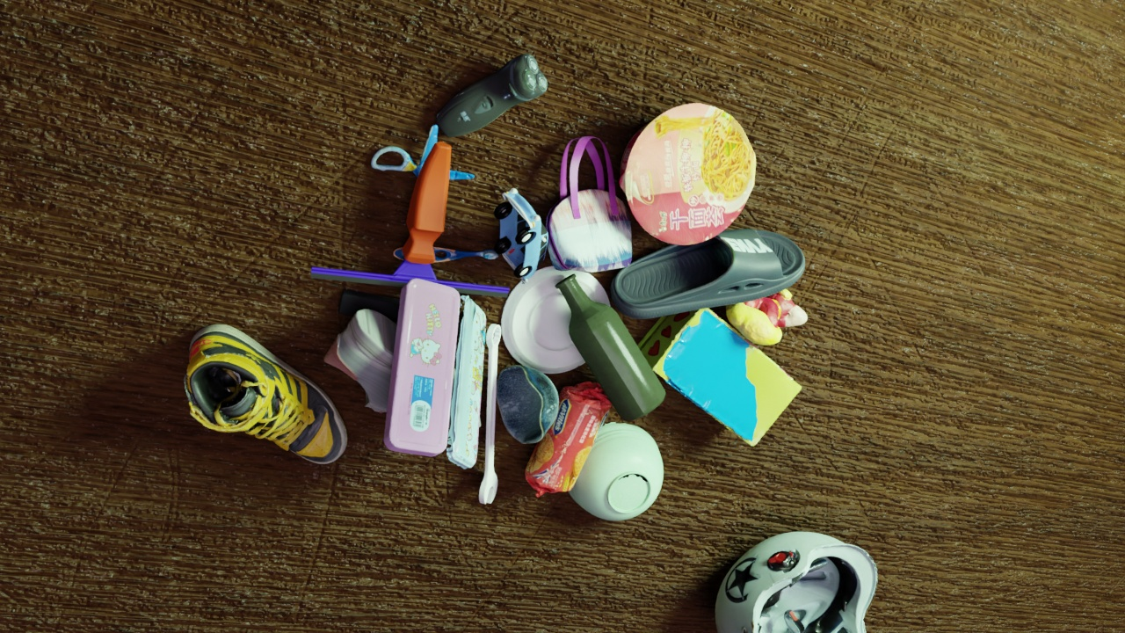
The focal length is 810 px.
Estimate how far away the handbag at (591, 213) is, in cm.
103.8
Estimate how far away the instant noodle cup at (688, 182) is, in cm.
105.3
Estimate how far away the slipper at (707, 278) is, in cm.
108.0
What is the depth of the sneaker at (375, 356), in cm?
103.1
